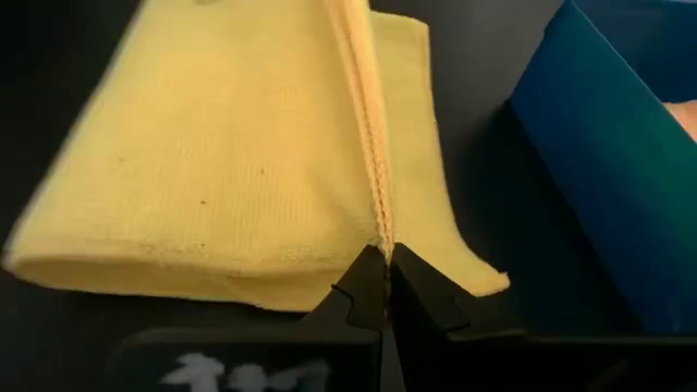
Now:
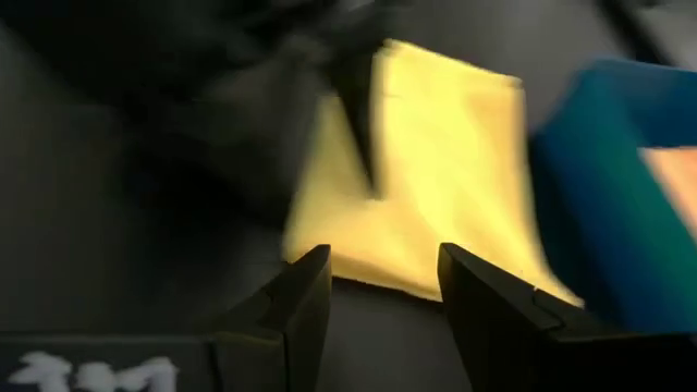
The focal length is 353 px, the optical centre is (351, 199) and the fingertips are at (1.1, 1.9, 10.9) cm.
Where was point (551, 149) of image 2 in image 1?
[526, 117]
